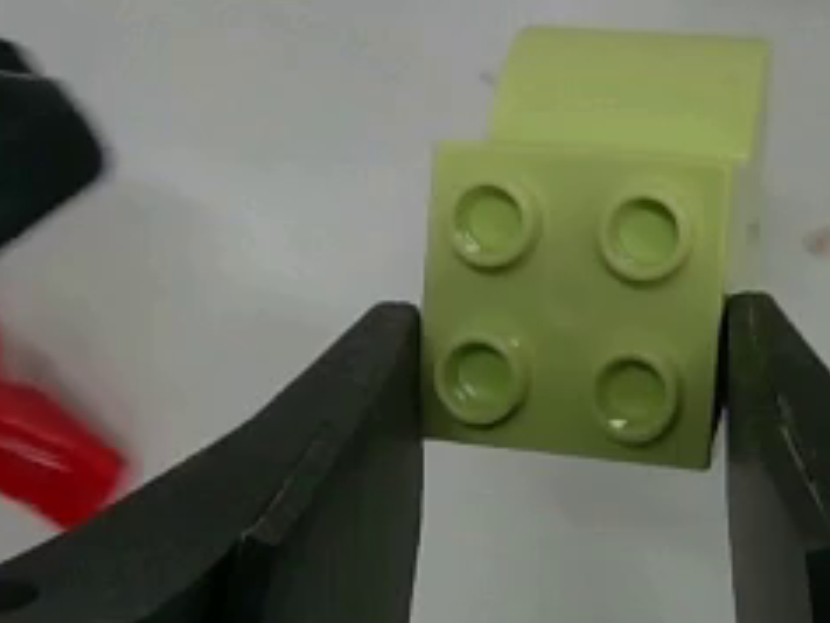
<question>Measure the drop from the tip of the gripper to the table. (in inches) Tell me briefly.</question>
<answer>I'd estimate 3.6 in.</answer>
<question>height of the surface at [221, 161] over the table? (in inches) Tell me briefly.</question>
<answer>Its height is 0.0 in.</answer>
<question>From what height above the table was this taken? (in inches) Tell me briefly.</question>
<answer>The camera is at 9.1 in.</answer>
